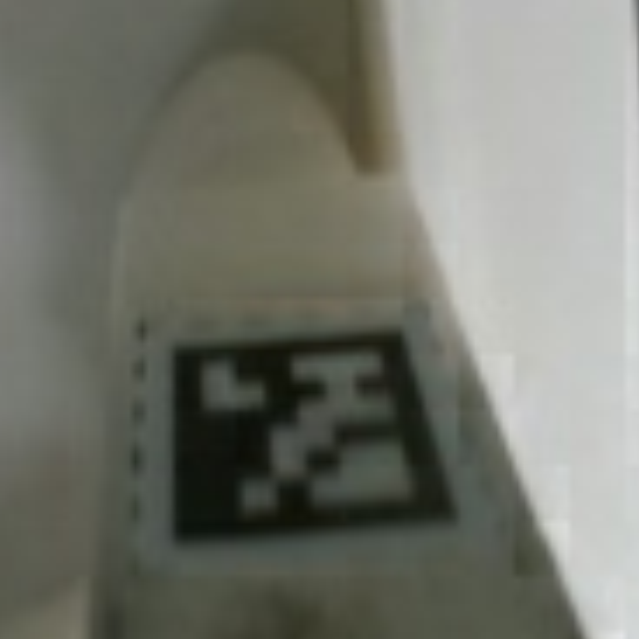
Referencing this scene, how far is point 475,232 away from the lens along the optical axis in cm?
12.3

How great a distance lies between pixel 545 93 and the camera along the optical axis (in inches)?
4.77

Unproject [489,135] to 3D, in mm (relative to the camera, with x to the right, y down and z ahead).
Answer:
(19, -11, 121)

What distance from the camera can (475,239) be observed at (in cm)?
12.3

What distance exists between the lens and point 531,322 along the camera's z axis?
127mm

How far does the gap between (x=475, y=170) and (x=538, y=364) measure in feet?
0.051

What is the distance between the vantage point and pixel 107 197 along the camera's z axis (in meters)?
0.142

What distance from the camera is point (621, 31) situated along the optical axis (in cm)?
12.1

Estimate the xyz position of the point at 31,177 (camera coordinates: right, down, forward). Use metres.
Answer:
(-0.038, -0.010, 0.140)

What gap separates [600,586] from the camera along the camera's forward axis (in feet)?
0.442

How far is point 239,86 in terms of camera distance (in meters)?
0.138

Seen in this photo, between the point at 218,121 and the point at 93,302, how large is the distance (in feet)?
0.080

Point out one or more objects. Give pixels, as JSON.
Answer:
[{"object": "leg", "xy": [309, 510]}]
